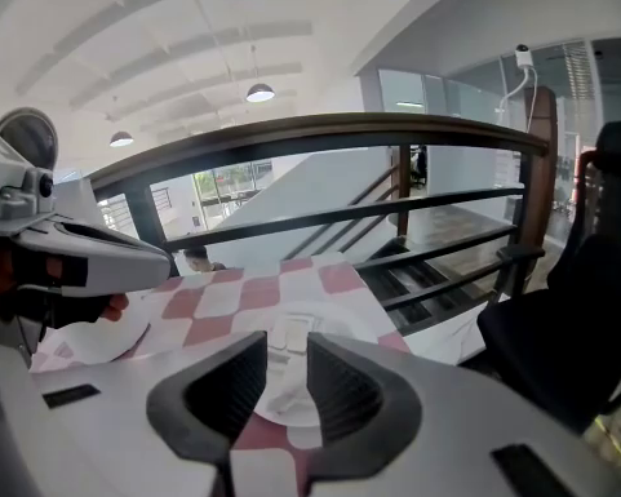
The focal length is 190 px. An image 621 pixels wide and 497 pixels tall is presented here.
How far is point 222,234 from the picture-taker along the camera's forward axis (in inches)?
17.32

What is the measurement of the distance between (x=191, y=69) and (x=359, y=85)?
3.716 meters

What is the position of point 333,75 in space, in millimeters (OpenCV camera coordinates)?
(496, -3026, 2728)

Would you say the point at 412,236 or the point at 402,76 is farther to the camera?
the point at 402,76

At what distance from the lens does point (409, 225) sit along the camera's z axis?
8.250 feet

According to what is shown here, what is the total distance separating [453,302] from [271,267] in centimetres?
156.9

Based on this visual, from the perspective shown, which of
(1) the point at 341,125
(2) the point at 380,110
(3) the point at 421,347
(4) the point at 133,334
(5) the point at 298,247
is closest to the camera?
(4) the point at 133,334

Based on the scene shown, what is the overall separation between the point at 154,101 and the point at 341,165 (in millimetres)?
5406

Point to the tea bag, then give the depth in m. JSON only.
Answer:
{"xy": [289, 334], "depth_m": 0.197}

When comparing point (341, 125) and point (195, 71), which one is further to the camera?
point (195, 71)

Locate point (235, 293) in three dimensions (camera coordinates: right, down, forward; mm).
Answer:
(-124, 77, 307)

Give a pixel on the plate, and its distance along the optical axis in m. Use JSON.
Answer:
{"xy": [335, 323], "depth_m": 0.216}

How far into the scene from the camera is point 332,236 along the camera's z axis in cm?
211.7

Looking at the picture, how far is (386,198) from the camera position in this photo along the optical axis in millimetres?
2065

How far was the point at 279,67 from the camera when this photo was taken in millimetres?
3655

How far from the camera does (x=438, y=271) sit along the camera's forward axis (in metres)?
1.552

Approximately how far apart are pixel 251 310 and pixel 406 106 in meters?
4.271

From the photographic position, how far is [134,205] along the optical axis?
35.5 cm

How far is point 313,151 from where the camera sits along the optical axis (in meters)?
0.398
